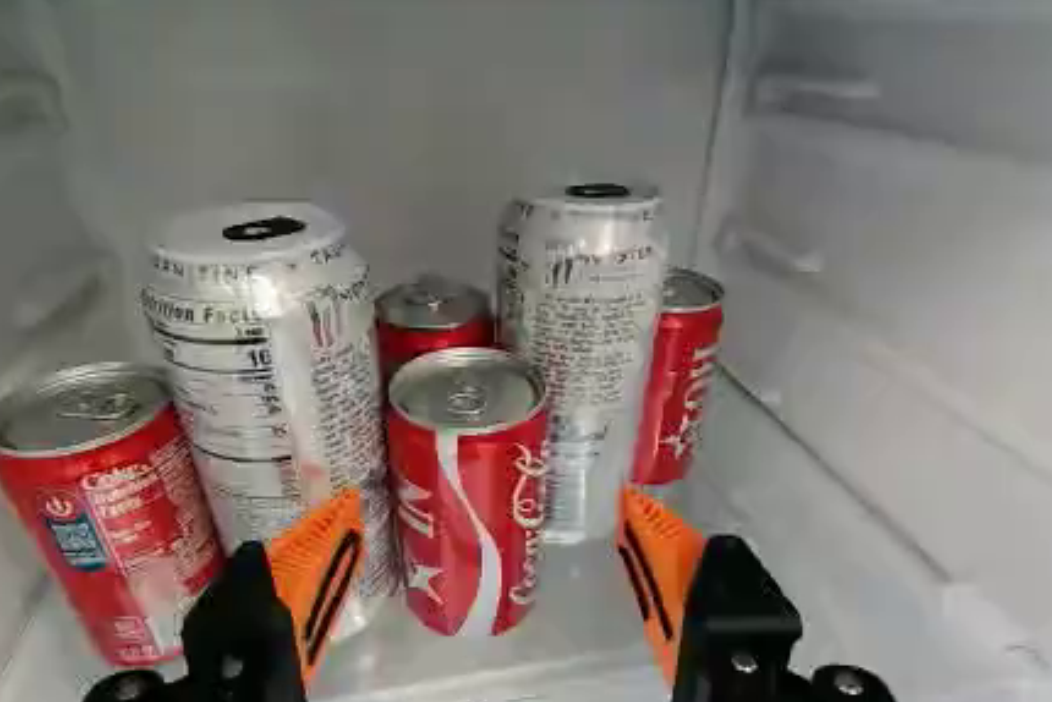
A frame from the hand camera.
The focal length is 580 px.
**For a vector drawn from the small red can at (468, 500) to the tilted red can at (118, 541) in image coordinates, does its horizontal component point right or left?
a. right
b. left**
b. left

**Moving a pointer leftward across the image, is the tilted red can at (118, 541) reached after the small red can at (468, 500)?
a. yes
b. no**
a. yes

